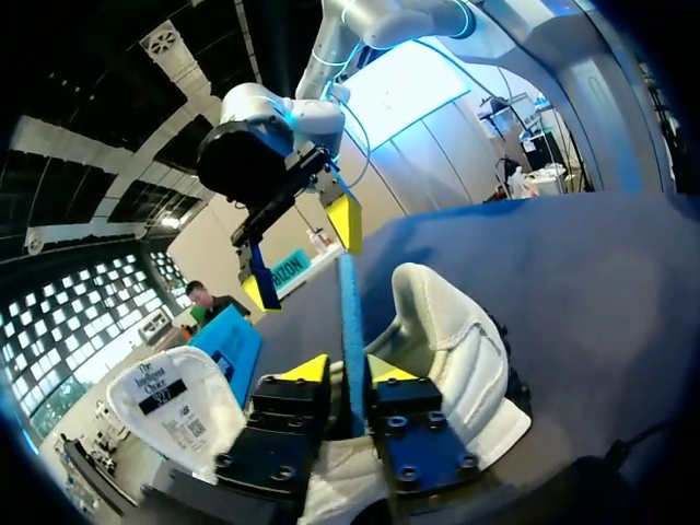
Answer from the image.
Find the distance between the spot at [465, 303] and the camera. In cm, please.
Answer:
around 9.4 centimetres
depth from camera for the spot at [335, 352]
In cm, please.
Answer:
around 33.2 centimetres
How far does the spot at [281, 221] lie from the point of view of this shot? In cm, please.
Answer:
around 213.8 centimetres
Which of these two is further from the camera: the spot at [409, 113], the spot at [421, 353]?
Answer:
the spot at [409, 113]
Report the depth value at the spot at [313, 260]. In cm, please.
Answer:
around 186.6 centimetres
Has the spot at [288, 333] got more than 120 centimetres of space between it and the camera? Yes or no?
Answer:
no
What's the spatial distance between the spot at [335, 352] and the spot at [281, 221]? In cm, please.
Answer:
around 199.5 centimetres
